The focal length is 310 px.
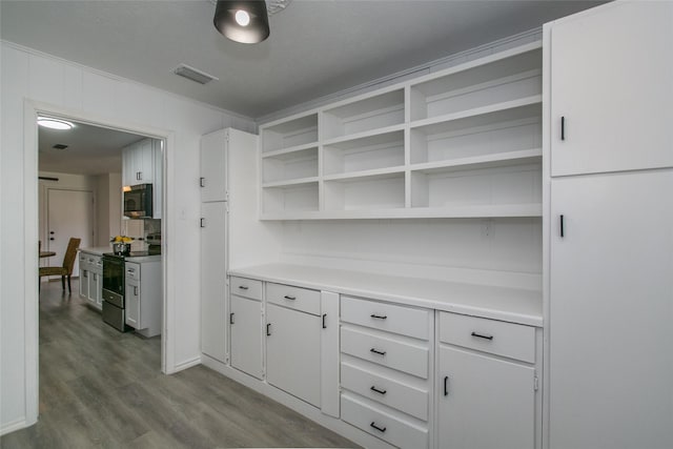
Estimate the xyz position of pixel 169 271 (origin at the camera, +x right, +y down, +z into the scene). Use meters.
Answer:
(-1.49, 0.42, 2.80)

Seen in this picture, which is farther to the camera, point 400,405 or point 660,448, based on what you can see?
point 400,405

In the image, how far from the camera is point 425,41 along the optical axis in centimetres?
201

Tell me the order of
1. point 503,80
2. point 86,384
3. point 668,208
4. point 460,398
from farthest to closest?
point 86,384, point 503,80, point 460,398, point 668,208

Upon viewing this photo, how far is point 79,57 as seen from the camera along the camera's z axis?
2172 mm

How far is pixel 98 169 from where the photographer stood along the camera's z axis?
6.68 metres

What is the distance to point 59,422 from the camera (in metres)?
2.14

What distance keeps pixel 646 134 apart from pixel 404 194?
4.57 feet

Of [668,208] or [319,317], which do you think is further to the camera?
[319,317]

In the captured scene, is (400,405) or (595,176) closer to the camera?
(595,176)

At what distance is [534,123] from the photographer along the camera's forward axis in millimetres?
1887

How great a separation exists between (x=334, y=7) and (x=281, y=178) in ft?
5.70

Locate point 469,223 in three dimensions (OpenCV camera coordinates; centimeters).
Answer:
(91, -1, 213)

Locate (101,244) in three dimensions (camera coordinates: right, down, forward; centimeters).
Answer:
(-562, 48, 748)

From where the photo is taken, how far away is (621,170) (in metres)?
1.25

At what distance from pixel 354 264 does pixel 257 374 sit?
1190 millimetres

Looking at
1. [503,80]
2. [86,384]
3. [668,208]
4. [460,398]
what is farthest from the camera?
[86,384]

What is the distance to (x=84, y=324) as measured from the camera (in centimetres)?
411

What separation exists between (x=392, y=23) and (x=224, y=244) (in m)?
2.10

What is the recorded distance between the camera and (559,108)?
4.55 feet

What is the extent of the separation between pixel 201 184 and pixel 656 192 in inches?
121

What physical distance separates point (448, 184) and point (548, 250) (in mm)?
910

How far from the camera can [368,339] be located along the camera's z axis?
1897 millimetres
